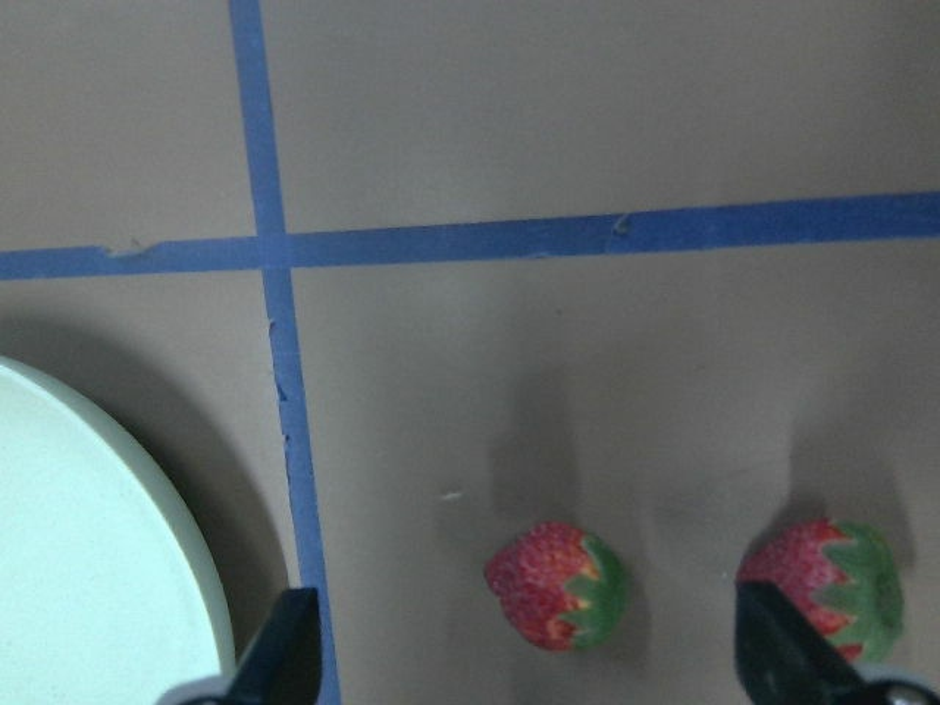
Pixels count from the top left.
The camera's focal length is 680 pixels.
the plate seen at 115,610 vertical offset from gripper line, gripper frame (cm) = down: 4.0
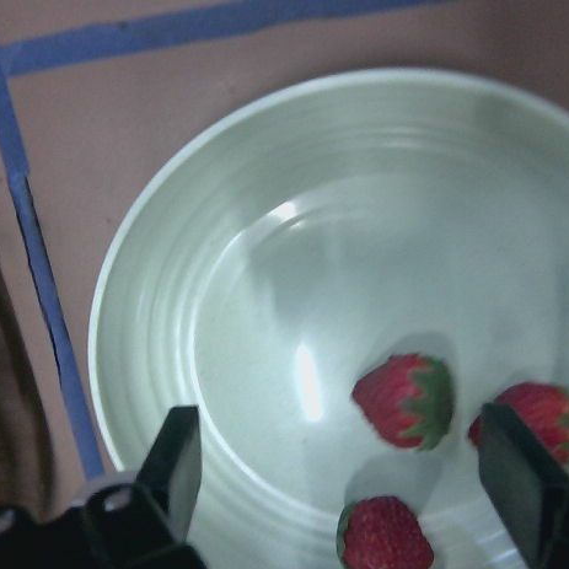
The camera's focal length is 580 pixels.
the plate seen at 369,215 vertical offset from gripper line, gripper frame (cm) = up: 5.7
